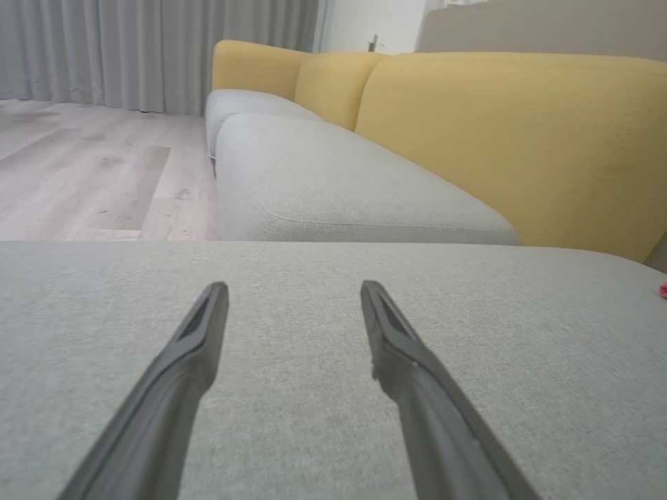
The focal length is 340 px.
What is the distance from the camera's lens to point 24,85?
103.96 inches

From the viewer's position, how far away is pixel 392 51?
196.4cm

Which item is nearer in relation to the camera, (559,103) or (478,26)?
(559,103)

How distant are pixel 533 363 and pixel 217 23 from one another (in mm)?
3666

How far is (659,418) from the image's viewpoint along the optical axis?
0.23m

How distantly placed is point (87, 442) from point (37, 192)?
148.0 centimetres

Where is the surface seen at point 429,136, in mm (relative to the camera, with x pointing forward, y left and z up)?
(1108, -294, 351)

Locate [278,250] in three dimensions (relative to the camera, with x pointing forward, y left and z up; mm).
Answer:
(358, 58, 0)

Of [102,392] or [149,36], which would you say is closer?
[102,392]

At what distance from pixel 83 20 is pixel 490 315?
379.2 centimetres

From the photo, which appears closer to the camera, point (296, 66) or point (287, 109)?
point (287, 109)

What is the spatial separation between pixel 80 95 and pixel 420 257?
3.70 metres

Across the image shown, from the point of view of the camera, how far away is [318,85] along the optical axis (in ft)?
6.89

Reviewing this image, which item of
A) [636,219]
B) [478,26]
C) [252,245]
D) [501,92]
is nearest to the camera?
[252,245]

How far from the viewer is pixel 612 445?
205 millimetres

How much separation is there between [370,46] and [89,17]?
241.1cm

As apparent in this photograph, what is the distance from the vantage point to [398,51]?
1.91 metres

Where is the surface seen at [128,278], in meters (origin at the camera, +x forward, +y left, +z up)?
(0.256, 0.165, -0.023)

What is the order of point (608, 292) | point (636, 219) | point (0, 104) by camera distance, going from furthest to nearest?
1. point (0, 104)
2. point (636, 219)
3. point (608, 292)

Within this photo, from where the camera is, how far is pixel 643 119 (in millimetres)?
635

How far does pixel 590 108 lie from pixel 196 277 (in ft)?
2.54

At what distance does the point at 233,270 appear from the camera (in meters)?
0.29

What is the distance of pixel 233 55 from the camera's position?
95.38 inches
